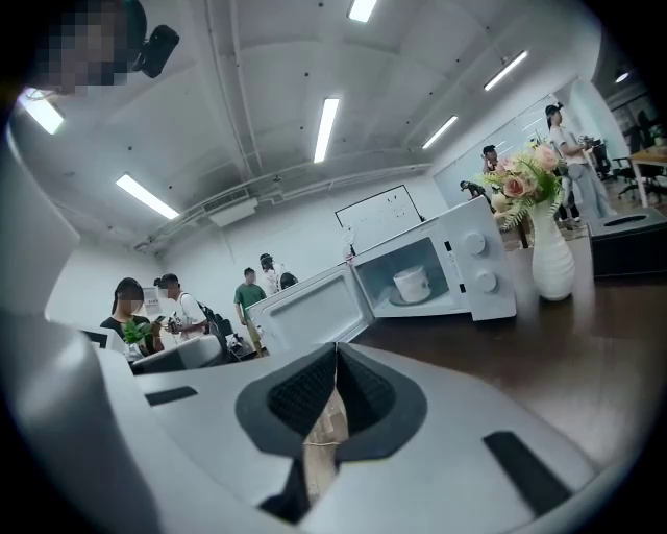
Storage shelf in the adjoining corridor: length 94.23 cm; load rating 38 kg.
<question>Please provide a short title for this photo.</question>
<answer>Gripper Facing an Open Appliance in a Busy Room</answer>
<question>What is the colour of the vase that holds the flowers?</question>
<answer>White</answer>
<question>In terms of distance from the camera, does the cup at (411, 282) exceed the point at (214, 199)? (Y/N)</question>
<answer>N.</answer>
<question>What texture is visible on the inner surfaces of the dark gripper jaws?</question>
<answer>The inner surfaces of the jaws have a fine, grid-like texture.</answer>
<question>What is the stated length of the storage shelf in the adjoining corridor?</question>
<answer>94.23 cm</answer>
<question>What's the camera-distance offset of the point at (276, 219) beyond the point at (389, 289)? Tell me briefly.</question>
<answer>Close to 2.80m.</answer>
